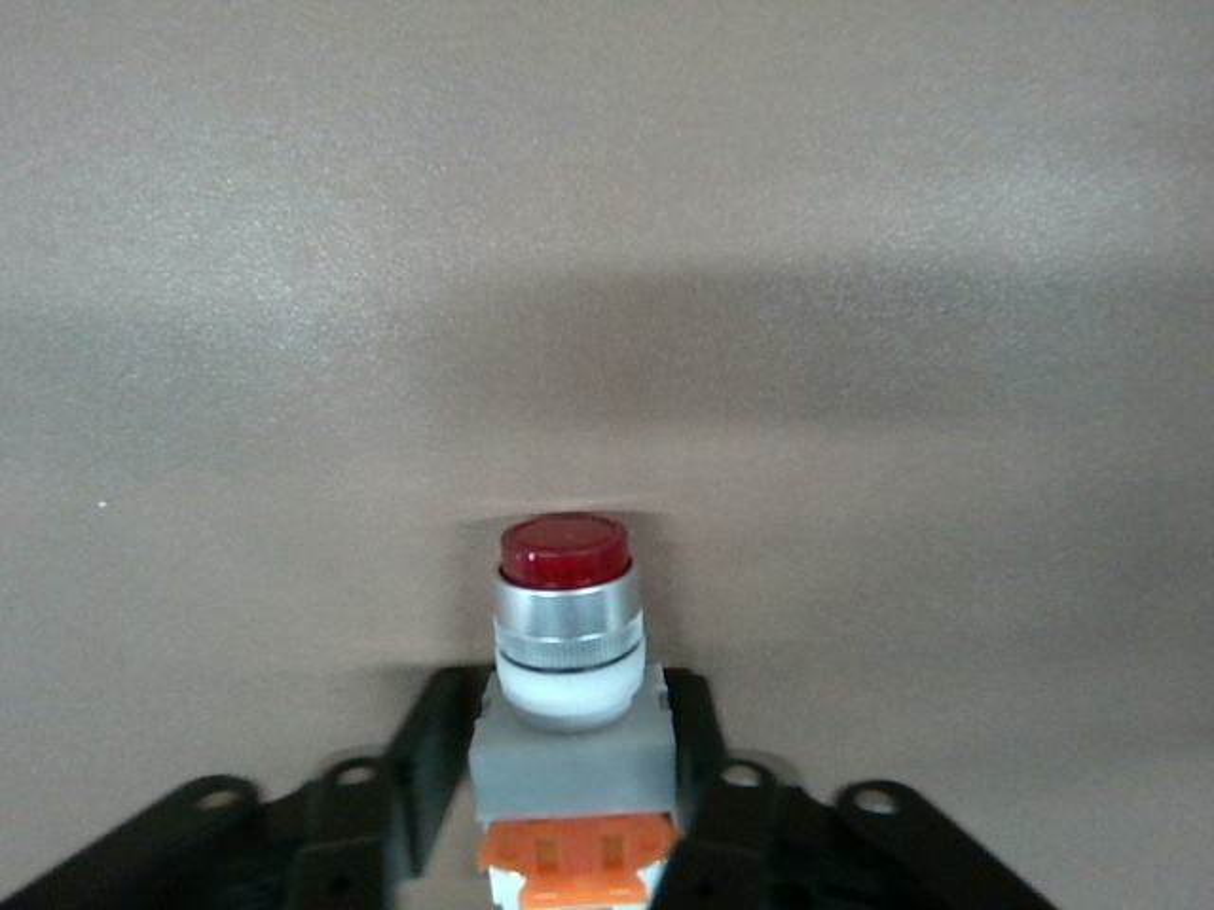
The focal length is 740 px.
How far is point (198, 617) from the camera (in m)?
0.153
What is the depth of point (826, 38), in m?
0.131
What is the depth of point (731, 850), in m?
0.093
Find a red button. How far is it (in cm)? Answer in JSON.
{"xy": [562, 550], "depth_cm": 12.8}
